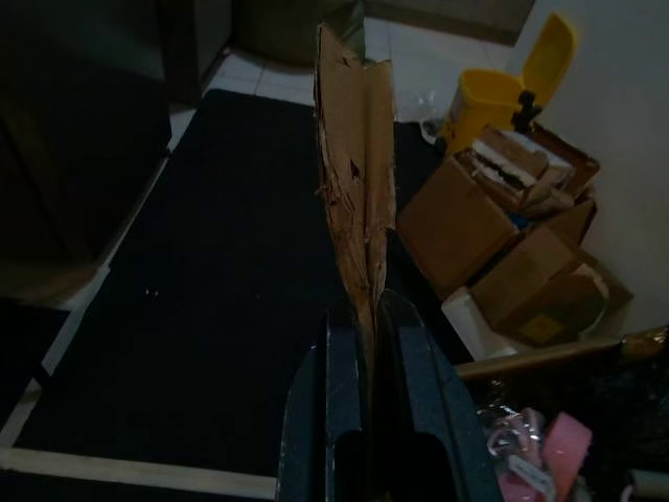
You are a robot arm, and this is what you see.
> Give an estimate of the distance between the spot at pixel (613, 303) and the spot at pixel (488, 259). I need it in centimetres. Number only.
24.4
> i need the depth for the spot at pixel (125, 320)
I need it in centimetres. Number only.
88.7
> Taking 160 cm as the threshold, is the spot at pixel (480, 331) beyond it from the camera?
Nope.
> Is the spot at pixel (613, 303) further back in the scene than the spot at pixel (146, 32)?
Nope.
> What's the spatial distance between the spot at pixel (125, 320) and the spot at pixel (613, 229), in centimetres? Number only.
103.5
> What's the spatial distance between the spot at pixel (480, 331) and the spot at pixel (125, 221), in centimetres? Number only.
85.7
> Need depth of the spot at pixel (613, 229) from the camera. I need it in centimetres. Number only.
89.3
